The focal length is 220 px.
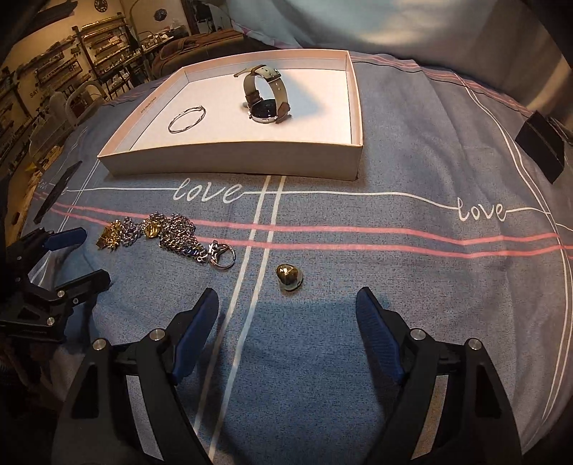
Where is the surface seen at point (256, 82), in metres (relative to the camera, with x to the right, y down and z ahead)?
(-0.042, -0.219, 0.268)

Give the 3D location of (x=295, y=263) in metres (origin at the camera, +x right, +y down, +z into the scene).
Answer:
(0.007, 0.020, 0.142)

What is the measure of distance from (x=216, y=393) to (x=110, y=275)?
0.441 feet

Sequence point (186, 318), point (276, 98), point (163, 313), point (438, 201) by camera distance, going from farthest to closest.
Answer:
point (276, 98) → point (438, 201) → point (163, 313) → point (186, 318)

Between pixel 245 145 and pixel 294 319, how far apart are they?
12.5 centimetres

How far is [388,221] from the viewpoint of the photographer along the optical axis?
0.144 metres

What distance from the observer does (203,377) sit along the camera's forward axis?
10.2cm

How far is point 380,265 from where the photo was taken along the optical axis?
13.0 centimetres

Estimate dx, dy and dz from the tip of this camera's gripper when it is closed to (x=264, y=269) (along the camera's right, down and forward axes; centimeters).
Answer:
(-1.5, -1.2, 1.3)

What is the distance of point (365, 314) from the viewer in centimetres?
9.9

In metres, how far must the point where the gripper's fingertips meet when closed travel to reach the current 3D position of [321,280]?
0.022

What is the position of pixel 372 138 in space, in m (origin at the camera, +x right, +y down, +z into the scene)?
(0.084, -0.090, 0.188)

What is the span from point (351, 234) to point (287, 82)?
0.790 feet

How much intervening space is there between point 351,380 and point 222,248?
4.75 inches

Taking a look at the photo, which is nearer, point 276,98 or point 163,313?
point 163,313

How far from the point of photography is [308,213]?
0.158 metres

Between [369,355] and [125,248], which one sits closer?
[369,355]

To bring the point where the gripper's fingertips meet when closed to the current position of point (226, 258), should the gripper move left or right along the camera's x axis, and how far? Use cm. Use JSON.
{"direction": "left", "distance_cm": 4.3}

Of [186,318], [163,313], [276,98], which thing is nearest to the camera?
[186,318]

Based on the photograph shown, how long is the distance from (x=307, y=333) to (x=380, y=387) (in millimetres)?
55

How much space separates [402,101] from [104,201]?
1.265 feet

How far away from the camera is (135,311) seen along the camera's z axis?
0.415ft

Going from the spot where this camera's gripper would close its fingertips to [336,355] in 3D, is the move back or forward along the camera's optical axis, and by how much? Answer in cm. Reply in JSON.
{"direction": "back", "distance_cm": 2.3}

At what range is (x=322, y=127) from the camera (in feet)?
0.656

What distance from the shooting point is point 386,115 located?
0.660 ft

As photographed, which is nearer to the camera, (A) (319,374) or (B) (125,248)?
(A) (319,374)

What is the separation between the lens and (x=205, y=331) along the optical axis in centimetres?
9.2
